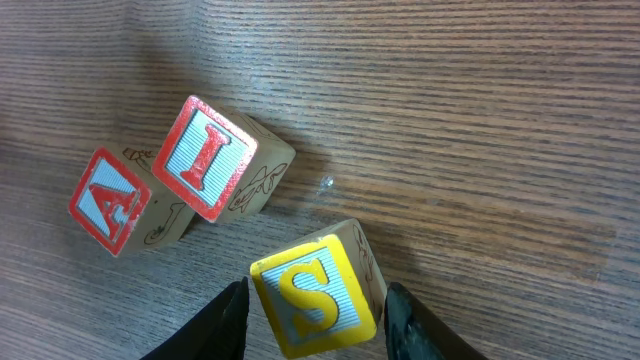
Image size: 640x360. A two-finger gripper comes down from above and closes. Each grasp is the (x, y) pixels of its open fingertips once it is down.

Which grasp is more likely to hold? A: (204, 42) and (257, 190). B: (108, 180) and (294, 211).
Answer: B

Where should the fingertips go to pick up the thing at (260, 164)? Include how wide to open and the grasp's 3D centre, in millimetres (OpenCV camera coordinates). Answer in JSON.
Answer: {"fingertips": [[177, 93], [226, 267]], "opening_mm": 71, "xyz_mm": [-45, 0, 126]}

